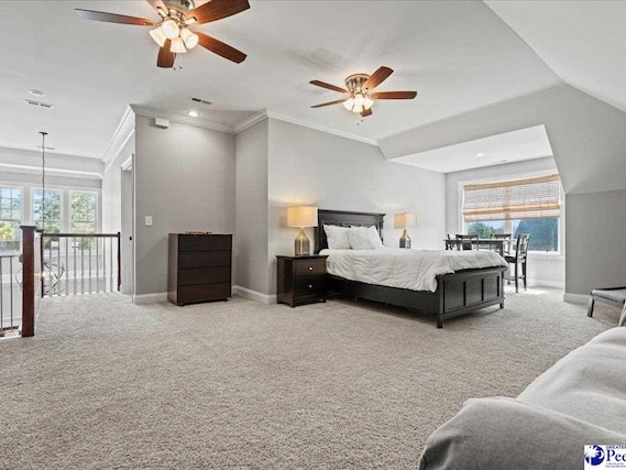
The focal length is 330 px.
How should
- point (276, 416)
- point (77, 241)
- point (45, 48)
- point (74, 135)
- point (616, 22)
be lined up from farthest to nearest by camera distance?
point (77, 241) > point (74, 135) > point (45, 48) > point (616, 22) > point (276, 416)

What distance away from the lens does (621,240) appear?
14.3 ft

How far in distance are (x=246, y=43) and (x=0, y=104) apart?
3898 mm

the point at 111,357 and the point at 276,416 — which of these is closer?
the point at 276,416

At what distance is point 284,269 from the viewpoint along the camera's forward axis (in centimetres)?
459

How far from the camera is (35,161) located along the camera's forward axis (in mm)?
7000

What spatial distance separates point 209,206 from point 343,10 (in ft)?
11.2

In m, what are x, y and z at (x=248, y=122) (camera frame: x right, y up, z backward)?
(-1.00, 1.72, -5.04)

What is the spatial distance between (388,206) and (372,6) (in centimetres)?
429

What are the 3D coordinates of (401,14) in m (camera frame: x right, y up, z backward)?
(0.71, 1.77, -2.68)

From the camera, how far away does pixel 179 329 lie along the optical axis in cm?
331

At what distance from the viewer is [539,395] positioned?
94 centimetres

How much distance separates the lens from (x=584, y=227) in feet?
15.2

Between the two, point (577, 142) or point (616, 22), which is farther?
point (577, 142)

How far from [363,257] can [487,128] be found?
8.80ft

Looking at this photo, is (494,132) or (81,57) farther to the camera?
(494,132)

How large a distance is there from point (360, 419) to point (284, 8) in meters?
2.90

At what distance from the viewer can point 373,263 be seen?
4174 millimetres

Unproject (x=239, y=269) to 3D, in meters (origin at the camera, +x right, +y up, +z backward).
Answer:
(-1.19, -0.55, -5.29)

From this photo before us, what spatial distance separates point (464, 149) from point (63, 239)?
9096 millimetres

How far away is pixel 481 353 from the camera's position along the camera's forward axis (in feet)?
8.76

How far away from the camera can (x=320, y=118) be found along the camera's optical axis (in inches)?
197

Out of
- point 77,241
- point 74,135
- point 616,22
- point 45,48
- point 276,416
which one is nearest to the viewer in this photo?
point 276,416
